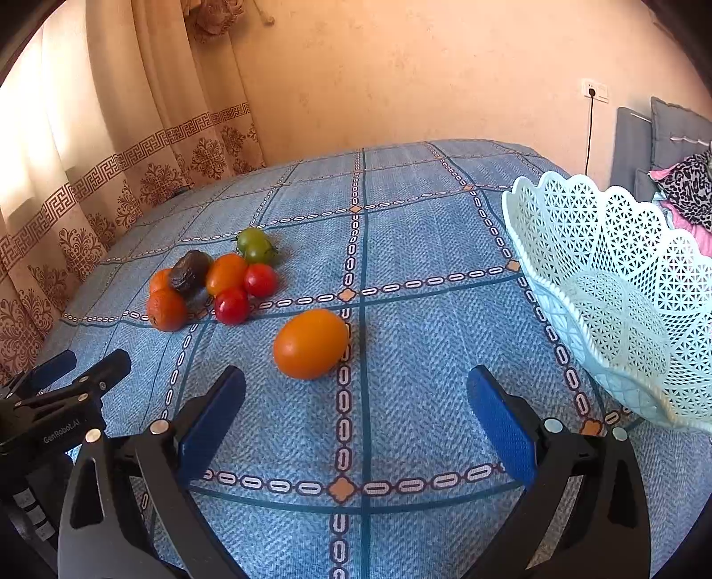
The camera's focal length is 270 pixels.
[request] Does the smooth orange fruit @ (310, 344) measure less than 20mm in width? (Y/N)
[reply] N
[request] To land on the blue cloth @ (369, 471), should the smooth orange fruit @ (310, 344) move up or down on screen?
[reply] down
